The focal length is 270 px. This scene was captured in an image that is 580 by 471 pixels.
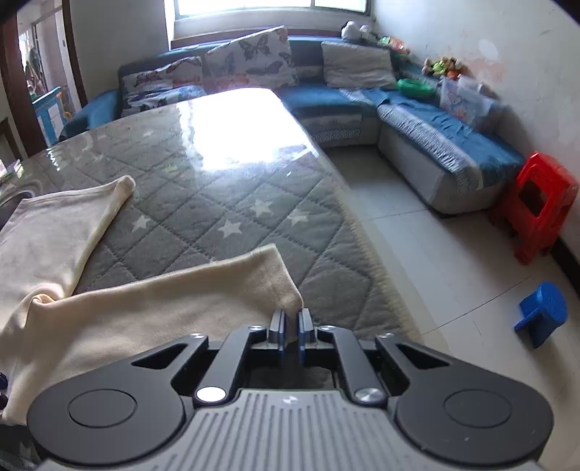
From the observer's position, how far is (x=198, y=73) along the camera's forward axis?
1517 millimetres

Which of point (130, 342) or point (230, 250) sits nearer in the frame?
point (130, 342)

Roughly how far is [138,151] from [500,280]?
4.778ft

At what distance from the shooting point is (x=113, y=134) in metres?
0.44

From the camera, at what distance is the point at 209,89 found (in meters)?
1.58

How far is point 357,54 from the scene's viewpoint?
164.7 cm

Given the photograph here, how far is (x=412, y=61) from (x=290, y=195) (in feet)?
7.91

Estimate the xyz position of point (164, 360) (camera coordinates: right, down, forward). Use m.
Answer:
(-0.038, 0.033, 0.071)

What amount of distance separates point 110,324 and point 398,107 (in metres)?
1.74

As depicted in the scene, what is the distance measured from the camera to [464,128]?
126.1 cm

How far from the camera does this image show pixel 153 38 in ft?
4.45

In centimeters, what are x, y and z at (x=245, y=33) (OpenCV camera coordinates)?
(-38.0, -183.3, 168.4)

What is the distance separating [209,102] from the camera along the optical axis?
1.660 ft

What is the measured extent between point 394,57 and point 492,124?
109.3 centimetres

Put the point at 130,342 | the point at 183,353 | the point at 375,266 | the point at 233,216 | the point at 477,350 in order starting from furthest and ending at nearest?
1. the point at 477,350
2. the point at 233,216
3. the point at 375,266
4. the point at 130,342
5. the point at 183,353

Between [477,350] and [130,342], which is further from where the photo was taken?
[477,350]

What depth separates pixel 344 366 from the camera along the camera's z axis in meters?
0.07

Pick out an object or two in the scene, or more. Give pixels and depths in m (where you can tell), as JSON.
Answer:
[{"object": "red stool", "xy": [536, 210]}, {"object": "blue sofa", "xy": [416, 120], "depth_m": 1.257}, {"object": "small blue stool", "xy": [542, 313]}, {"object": "sleeve", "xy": [163, 300], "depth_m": 0.159}]
